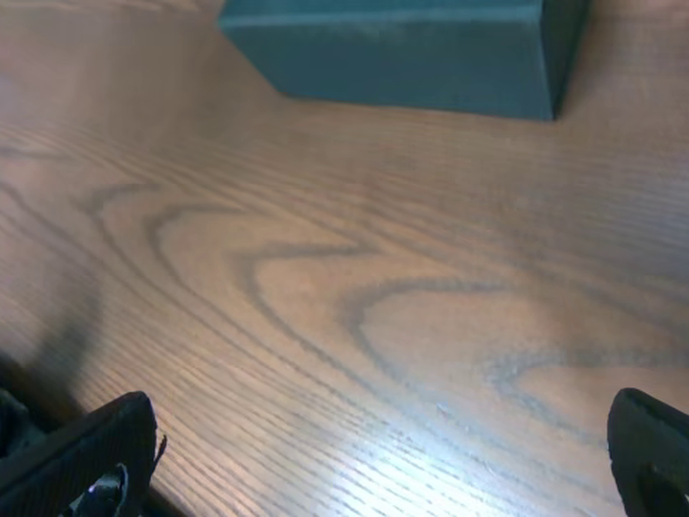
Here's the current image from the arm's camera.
Question: Tell me the distance between the point at column 171, row 438 and the point at column 152, row 147.
a: 254 mm b: 389 mm c: 166 mm
Answer: a

Question: Quick one: depth of the point at column 362, row 249?
a: 302 mm b: 568 mm
Answer: a

Question: Compare the depth of the point at column 190, row 361 and the point at column 152, row 147; which is closer to the camera?
a: the point at column 152, row 147 b: the point at column 190, row 361
Answer: b

Question: Can you see whether the point at column 171, row 438 or the point at column 427, row 481 is farther from the camera?
a: the point at column 171, row 438 b: the point at column 427, row 481
Answer: a

Question: In this picture, how far from the camera is the point at column 623, row 410?
a: 19 mm b: 9 mm c: 84 mm d: 40 mm
Answer: c

Question: what is distance of the point at column 204, row 361 to the camera
a: 335 mm b: 215 mm
Answer: a

Question: Estimate, in the real 3D scene, the distance from the point at column 204, row 361 to the point at column 623, row 410.
a: 296 mm b: 209 mm c: 419 mm
Answer: a

Question: Can you measure the point at column 362, row 249 to the point at column 190, row 361?
a: 150 mm b: 254 mm
Answer: a

